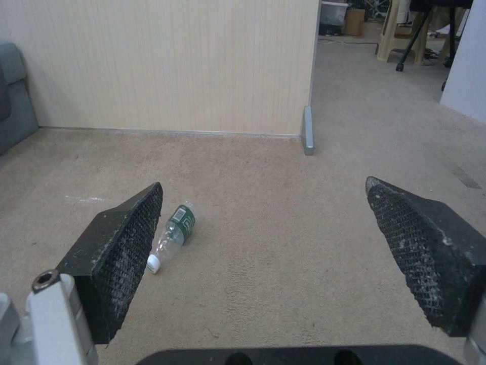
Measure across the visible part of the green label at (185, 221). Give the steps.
Actual size ≈ 4.7 cm
Endpoints: (178, 226), (194, 216)
Size in pixels = sqrt((194 - 178)^2 + (226 - 216)^2) = 19 px
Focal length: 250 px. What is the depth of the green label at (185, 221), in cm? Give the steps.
Depth = focal length * actual size / size in pixels = 250 * 4.7 / 19 = 61.8 cm
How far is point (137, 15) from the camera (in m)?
0.924
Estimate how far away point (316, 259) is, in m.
0.592
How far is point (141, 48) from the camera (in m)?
0.977
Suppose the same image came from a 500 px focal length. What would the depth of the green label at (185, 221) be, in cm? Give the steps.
Depth = focal length * actual size / size in pixels = 500 * 4.7 / 19 = 123.7 cm
